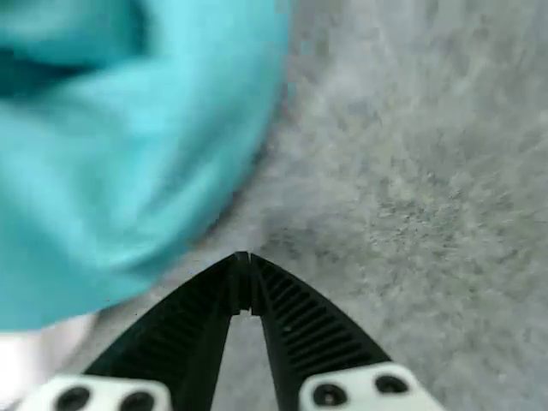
Give me the range from the camera to pixel (367,196). 131 millimeters
Pixel (491,126) nearer to the lens than the teal shirt at (104,128)? Reply YES or NO. NO
I'd like the distance from the camera to pixel (155,157). 83 millimeters
Next, the distance between the teal shirt at (104,128) and pixel (94,74). 13 millimeters
Which is at a greater distance from the camera, pixel (127,349) or pixel (457,320)? pixel (457,320)
